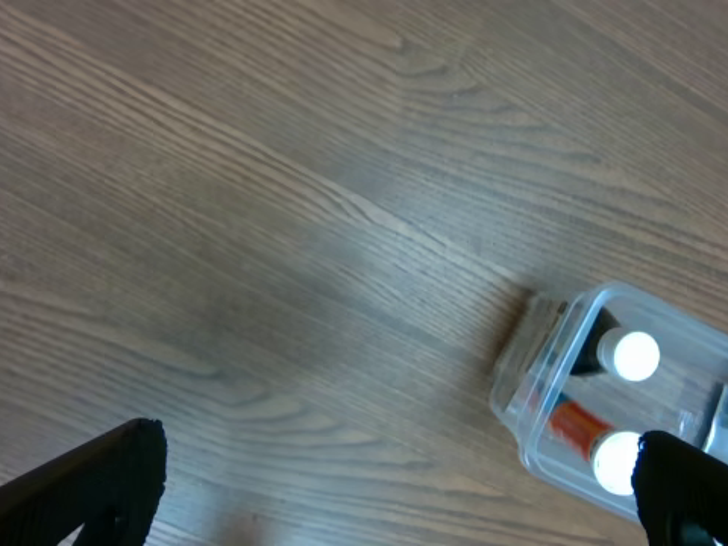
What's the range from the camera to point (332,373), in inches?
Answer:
approx. 14.7 in
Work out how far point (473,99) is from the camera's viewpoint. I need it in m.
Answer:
approx. 0.376 m
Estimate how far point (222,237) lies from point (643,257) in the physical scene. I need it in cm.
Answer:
approx. 33.8 cm
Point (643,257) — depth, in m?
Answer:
approx. 0.397 m
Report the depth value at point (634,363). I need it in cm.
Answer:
approx. 27.7 cm
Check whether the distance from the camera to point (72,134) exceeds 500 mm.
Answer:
no
